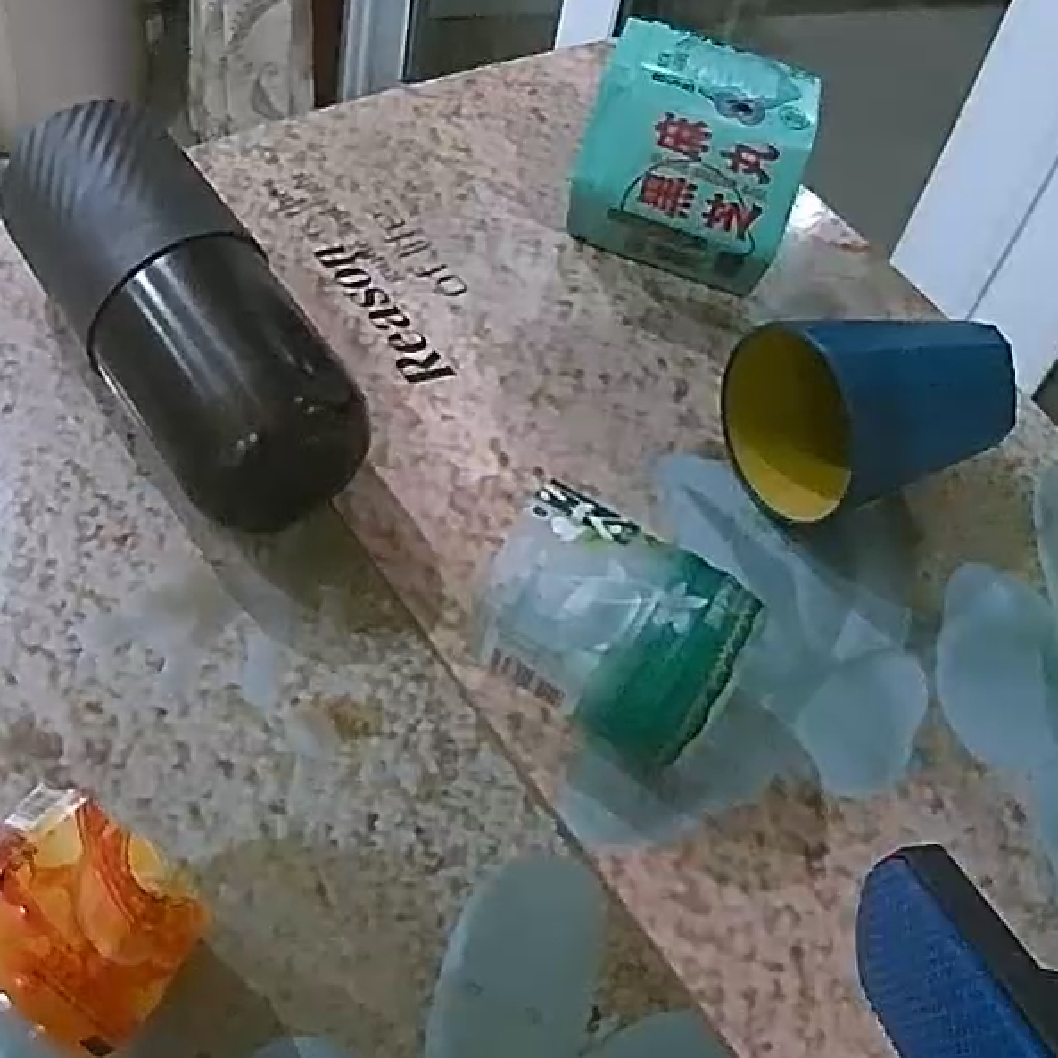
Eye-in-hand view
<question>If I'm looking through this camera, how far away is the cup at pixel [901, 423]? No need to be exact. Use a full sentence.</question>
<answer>The cup at pixel [901, 423] has a depth from the camera of 36 centimetres.</answer>
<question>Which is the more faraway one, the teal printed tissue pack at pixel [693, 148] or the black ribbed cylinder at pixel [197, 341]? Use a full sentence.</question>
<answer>Checking the teal printed tissue pack at pixel [693, 148] against the black ribbed cylinder at pixel [197, 341], the farther from the camera turns out to be the teal printed tissue pack.</answer>
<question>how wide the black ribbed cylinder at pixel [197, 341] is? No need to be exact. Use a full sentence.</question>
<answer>Edge to edge, the black ribbed cylinder at pixel [197, 341] spans 7 centimetres.</answer>
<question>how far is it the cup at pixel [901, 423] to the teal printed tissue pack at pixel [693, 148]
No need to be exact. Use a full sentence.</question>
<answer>In the real scene, the cup at pixel [901, 423] and the teal printed tissue pack at pixel [693, 148] are separated by 14 centimetres, point to point.</answer>
